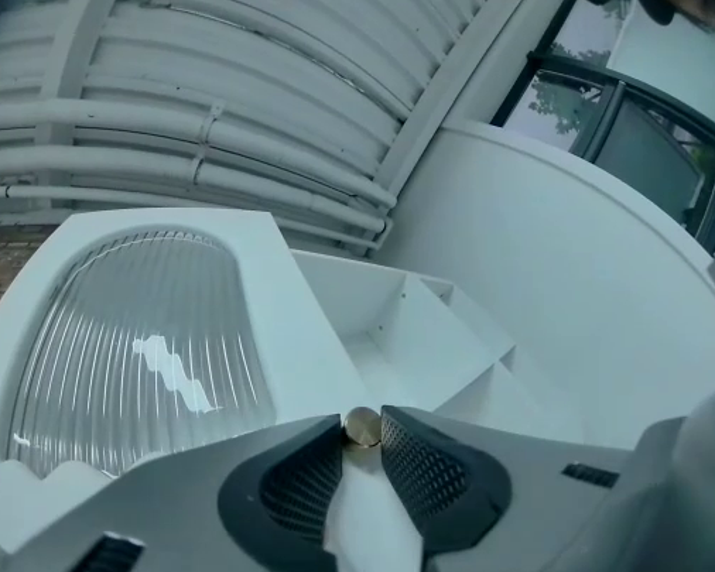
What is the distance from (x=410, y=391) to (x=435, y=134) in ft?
5.008

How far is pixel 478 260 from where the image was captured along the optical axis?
1.006 meters

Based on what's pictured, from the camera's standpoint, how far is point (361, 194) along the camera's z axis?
1.054 metres

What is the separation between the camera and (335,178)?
3.031 ft

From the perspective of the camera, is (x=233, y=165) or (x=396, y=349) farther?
(x=233, y=165)

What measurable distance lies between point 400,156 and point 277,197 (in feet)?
2.966

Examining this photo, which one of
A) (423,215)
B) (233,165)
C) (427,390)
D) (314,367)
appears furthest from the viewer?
(423,215)

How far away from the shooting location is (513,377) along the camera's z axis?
372 mm

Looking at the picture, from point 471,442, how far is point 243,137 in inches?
37.84

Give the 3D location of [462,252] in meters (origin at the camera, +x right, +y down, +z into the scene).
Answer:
(0.563, -0.190, 1.075)

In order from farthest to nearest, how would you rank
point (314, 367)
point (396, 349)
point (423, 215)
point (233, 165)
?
point (423, 215)
point (233, 165)
point (396, 349)
point (314, 367)

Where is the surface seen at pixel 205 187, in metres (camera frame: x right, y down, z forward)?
(-0.582, -0.390, 0.699)

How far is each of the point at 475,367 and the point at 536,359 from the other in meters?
0.637

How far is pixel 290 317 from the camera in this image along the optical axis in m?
0.148

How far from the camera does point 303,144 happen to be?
3.662ft

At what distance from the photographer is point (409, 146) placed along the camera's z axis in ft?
4.124

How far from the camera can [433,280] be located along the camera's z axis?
2.239 feet

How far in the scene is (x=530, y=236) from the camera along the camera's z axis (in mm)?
823

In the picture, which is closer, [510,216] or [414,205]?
[510,216]

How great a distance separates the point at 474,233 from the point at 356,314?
839mm

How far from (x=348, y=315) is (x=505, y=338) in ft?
1.720

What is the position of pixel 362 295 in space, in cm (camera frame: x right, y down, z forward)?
(1.3, 2.6, 55.4)

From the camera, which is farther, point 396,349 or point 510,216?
point 510,216
